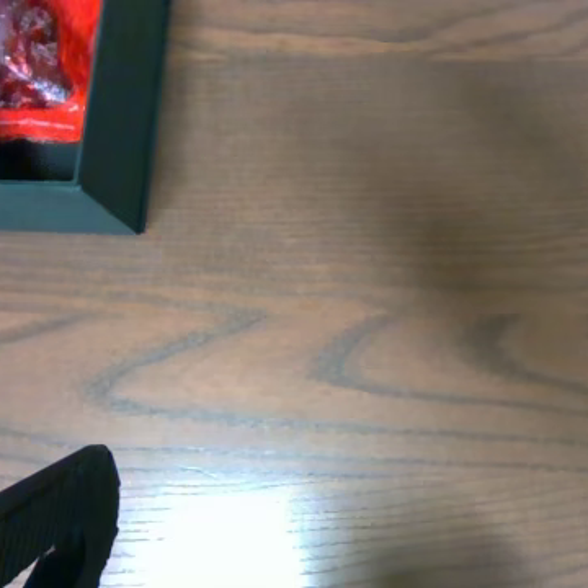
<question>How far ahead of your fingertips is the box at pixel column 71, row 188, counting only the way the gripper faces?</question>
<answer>Estimated 17.5 centimetres.</answer>
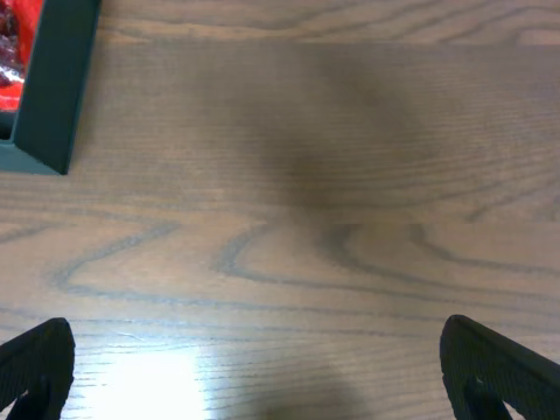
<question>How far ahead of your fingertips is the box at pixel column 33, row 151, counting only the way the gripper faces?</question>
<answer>Estimated 19.9 centimetres.</answer>
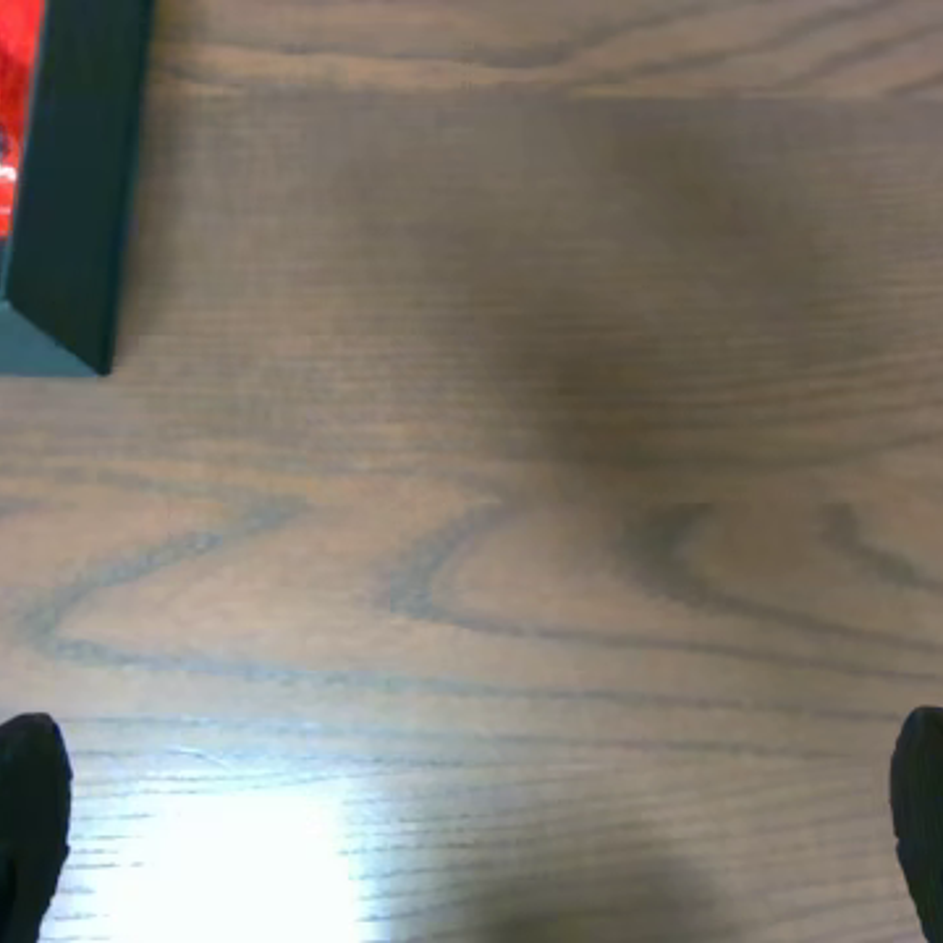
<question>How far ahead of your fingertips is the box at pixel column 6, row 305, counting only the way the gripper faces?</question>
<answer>Estimated 17.5 centimetres.</answer>
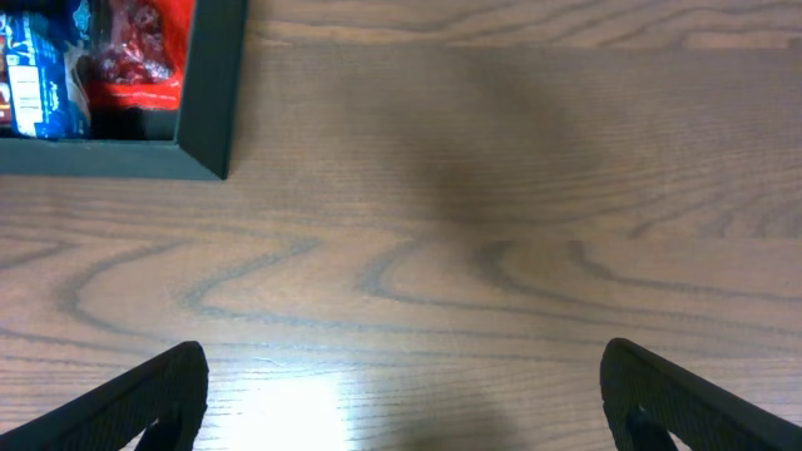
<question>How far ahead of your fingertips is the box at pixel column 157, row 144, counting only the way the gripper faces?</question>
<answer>Estimated 17.4 centimetres.</answer>
